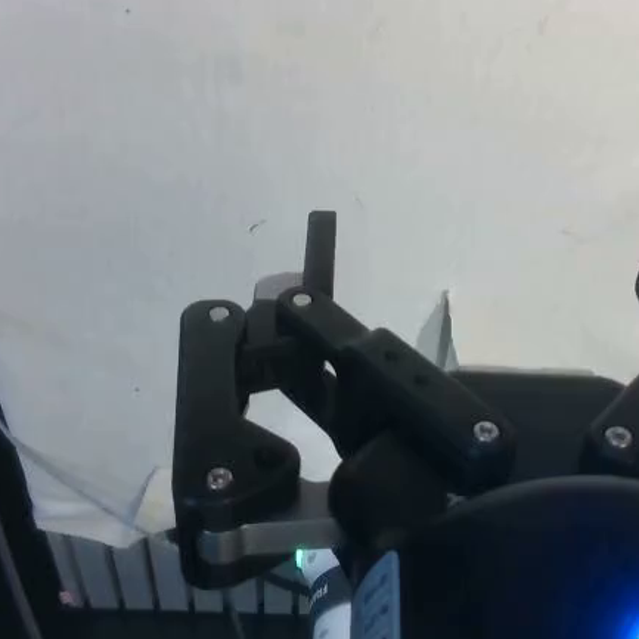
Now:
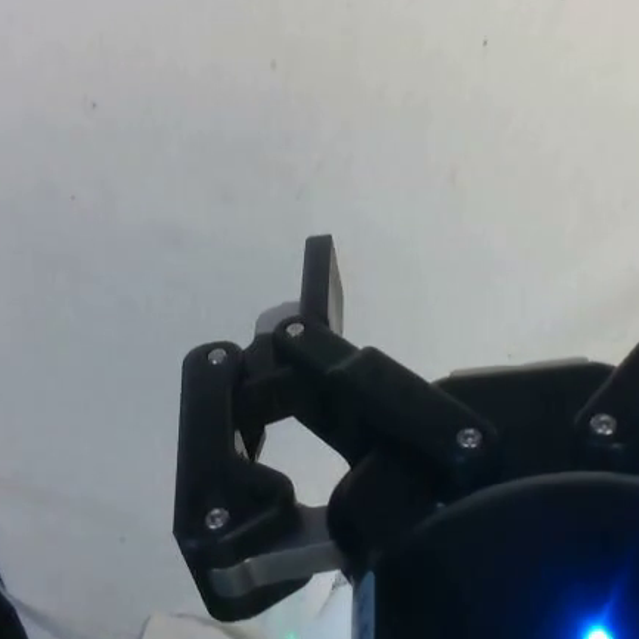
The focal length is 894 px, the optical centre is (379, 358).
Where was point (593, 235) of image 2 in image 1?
out of view
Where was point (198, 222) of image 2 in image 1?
[257, 50]
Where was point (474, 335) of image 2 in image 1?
[530, 202]
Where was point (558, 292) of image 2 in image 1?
[626, 162]
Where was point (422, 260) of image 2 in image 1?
[491, 115]
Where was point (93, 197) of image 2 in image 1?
[145, 10]
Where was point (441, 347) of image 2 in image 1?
[494, 212]
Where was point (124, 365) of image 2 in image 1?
[158, 204]
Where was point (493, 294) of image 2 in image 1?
[558, 158]
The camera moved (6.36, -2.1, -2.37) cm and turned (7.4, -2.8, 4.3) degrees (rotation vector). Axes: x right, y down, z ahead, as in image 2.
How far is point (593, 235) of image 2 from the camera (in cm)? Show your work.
In image 1: out of view, so can't triangulate
Estimated depth ≈ 61.9 cm
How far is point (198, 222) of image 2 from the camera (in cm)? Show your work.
In image 1: (257, 50)
Lens distortion: small
Corrected for the turn = (257, 50) rotated by (-7.4, 2.8, -4.3) degrees = (287, 184)
Shift in x = 287 - 198 = 89 px
Pixels from centre = 287 - 379 = -92 px
Depth = (focal length · move right - pixels from centre · move ahead) / shift = (894 · 6.36 - (-92) · (-2.37)) / 89 = (5685.84 - 218.04) / 89 = 5467.8 / 89 = 61.4 cm
